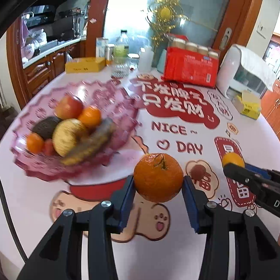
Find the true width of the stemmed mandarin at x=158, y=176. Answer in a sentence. The real-world width of the stemmed mandarin at x=158, y=176 is close to 4.2 centimeters.
